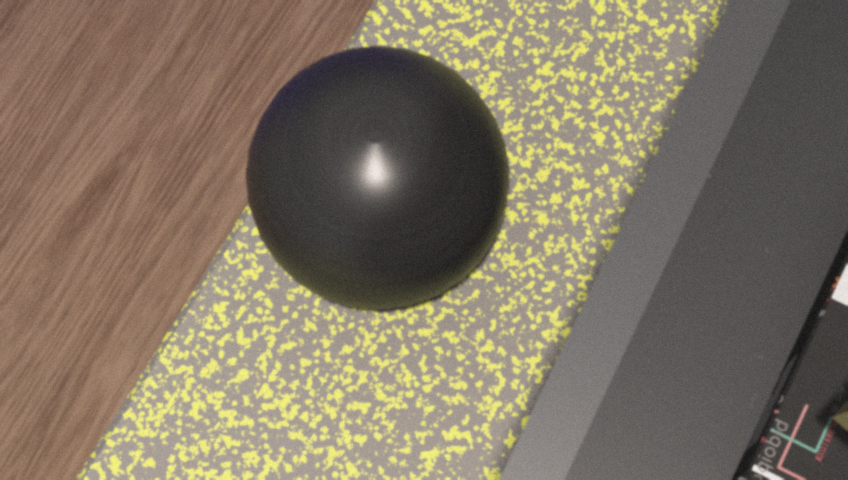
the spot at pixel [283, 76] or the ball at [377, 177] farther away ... The spot at pixel [283, 76].
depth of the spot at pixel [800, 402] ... 419 mm.
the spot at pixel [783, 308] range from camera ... 452 mm.
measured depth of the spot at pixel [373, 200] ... 402 mm.
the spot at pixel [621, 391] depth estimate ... 447 mm.
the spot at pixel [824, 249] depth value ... 456 mm.
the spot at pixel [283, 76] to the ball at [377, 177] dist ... 1032 mm.
